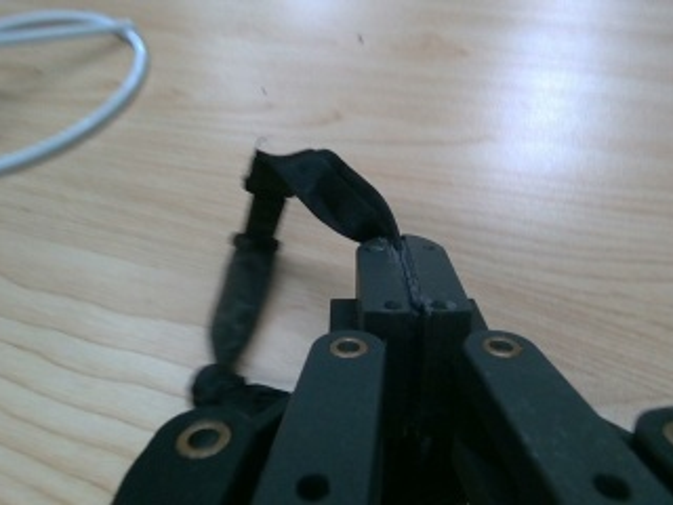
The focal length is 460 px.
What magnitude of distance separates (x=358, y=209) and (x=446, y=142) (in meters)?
0.09

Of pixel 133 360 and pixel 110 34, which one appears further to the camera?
pixel 110 34

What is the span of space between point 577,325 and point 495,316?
0.97 inches

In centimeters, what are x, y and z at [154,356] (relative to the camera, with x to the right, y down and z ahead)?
(-5.6, 3.2, 14.4)

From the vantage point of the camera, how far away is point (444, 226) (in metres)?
0.16

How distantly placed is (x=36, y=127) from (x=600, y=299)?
247mm

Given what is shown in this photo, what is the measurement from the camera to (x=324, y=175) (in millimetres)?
116

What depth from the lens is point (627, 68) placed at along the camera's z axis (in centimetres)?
20.7

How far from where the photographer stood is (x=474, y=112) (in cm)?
19.8

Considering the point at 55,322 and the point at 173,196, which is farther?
the point at 173,196

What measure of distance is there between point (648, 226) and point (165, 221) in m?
0.18

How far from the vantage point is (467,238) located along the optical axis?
6.24 inches

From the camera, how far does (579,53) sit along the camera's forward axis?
0.711 feet

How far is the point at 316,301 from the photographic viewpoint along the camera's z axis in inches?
5.88

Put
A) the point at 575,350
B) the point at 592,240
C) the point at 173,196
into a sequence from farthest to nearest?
the point at 173,196 > the point at 592,240 > the point at 575,350

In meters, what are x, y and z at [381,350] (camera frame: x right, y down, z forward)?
(0.007, 0.015, 0.072)

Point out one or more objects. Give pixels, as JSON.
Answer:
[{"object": "black strap", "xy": [327, 194]}]

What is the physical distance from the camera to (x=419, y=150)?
18.7cm
